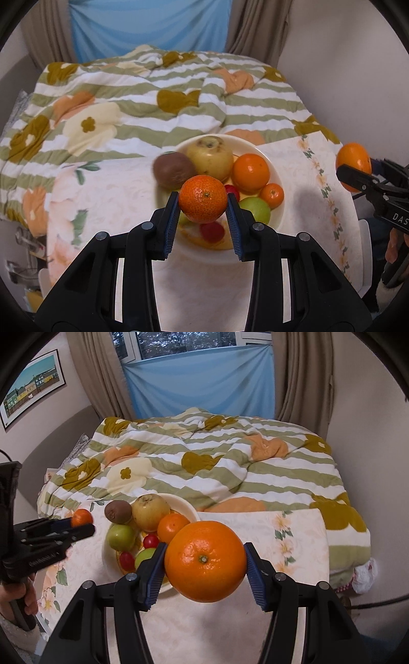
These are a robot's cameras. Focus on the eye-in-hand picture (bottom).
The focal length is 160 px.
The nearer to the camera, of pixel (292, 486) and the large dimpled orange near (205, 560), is the large dimpled orange near (205, 560).
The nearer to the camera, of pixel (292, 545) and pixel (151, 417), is pixel (292, 545).
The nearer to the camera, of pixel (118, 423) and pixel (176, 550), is pixel (176, 550).
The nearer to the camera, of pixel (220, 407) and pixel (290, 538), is pixel (290, 538).
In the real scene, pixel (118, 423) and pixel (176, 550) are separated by 116 cm, point to point.
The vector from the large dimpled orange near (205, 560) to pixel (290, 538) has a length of 23 cm.
